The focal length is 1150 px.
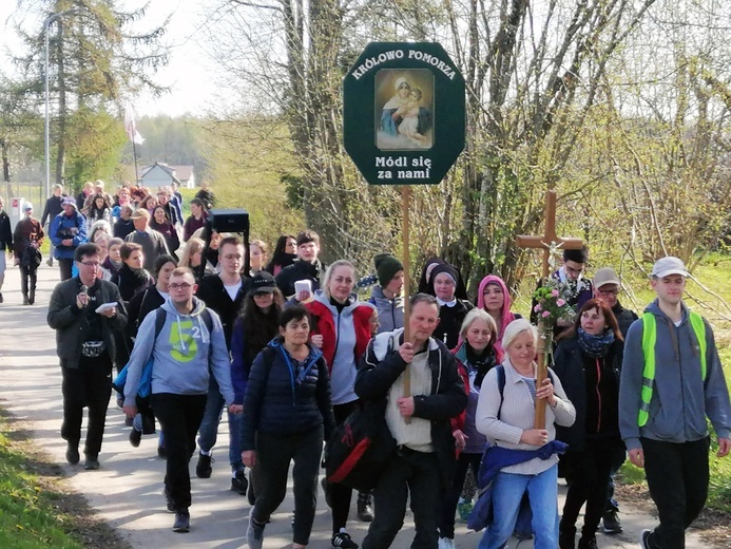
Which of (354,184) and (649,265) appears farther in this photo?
(354,184)

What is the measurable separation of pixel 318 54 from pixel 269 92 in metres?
1.52

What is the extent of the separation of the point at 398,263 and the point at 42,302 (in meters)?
14.5

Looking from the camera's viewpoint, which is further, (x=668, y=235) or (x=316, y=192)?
(x=316, y=192)

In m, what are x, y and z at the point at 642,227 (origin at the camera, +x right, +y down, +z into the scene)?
(3.14, -0.53, 12.95)

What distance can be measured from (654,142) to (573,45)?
5.28ft

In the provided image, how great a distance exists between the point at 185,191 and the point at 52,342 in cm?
4701

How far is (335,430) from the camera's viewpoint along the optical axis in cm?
715

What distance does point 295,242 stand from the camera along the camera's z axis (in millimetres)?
12133

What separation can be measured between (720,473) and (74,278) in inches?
225

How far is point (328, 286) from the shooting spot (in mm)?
8406

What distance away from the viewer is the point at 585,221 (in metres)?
13.2

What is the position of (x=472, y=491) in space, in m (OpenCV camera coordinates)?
(0.80, 1.63, 8.60)

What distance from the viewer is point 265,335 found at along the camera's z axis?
8688 millimetres

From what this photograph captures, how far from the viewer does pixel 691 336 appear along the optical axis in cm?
668

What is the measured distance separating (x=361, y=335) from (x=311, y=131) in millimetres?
10324

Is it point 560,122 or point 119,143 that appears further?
point 119,143

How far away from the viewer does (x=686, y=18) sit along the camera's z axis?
491 inches

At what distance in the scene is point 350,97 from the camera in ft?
26.5

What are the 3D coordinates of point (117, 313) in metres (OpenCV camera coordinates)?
(-2.10, 0.33, 9.71)

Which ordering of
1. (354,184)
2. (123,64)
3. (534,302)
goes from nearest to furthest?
(534,302) < (354,184) < (123,64)

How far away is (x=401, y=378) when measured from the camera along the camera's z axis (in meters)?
6.79

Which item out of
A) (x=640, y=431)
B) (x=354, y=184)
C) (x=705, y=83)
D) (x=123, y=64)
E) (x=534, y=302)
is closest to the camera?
(x=640, y=431)
